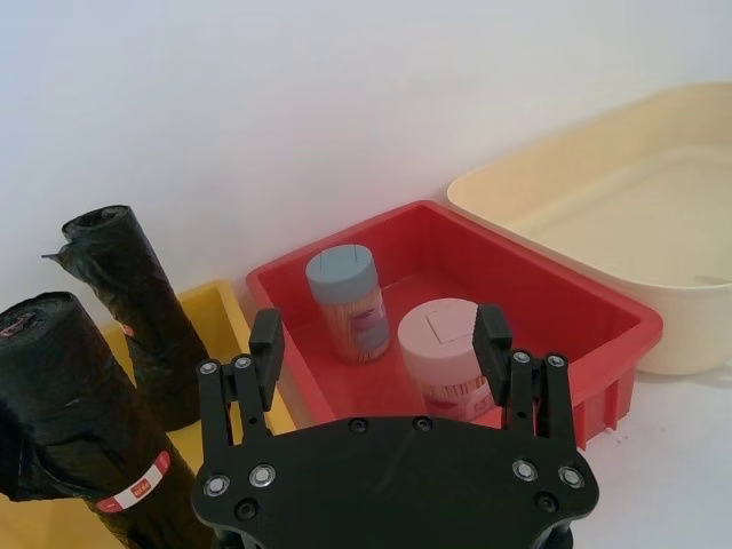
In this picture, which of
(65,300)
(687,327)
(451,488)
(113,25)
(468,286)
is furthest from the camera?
(468,286)

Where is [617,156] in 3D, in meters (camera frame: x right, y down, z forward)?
(0.288, -0.129, 0.516)

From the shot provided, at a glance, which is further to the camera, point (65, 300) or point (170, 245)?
point (170, 245)

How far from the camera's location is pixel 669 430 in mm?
245

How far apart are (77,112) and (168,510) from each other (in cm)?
26.5

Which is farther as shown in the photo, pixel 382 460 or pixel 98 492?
pixel 98 492

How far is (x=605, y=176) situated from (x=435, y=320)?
38.2 centimetres

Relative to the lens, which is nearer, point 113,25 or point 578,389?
point 578,389

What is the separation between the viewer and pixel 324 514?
0.09 metres

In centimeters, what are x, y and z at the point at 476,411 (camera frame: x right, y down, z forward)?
(5.7, 7.5, 23.6)

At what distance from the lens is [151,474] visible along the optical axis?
20.5 cm

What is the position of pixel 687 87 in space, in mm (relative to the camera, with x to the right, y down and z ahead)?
(358, -202, 499)

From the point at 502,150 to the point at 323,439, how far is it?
1.407ft

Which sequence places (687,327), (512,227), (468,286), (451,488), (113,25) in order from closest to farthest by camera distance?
(451,488) < (687,327) < (113,25) < (468,286) < (512,227)

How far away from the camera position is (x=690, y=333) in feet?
0.83

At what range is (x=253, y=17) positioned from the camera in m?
0.34

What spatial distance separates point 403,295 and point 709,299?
22.2 cm

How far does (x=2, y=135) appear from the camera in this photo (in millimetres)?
295

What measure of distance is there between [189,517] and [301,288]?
7.62 inches

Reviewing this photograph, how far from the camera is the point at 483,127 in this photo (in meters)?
0.46

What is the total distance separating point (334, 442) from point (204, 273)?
0.29 m

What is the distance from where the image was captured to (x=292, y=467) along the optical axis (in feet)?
0.34

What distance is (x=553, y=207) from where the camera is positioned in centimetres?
48.2
